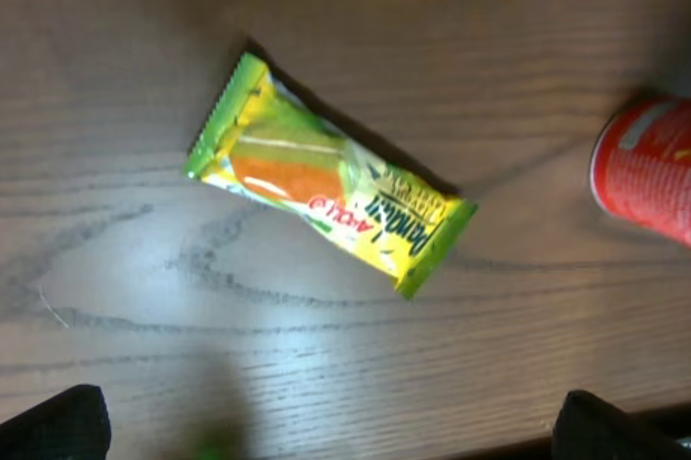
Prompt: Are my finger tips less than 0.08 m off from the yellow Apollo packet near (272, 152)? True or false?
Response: false

